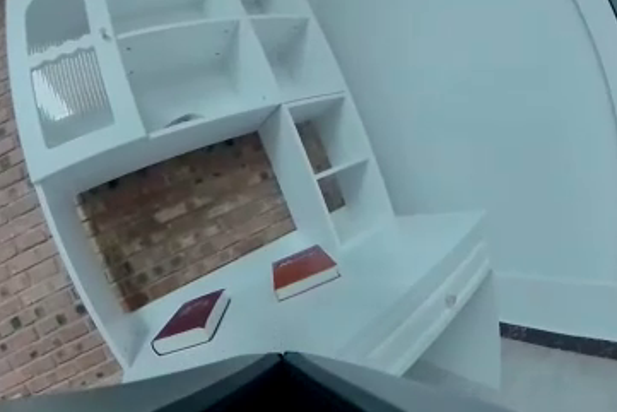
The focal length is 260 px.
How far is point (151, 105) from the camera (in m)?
0.79
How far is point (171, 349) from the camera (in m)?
0.55
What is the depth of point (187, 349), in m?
0.54
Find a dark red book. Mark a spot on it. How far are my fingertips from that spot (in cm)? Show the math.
Where the fingertips would meet: at (268, 347), depth: about 10.7 cm
Dark red book: at (308, 269), depth: about 67.5 cm
Ahead = object depth - fingertip depth = 67.5 - 10.7 = 56.8 cm
Right of the fingertips: about 7.0 cm
Down from the fingertips: about 6.3 cm
Total distance = sqrt(ahead^2 + right^2 + down^2) = sqrt(56.8^2 + 7.0^2 + 6.3^2) = 57.6 cm
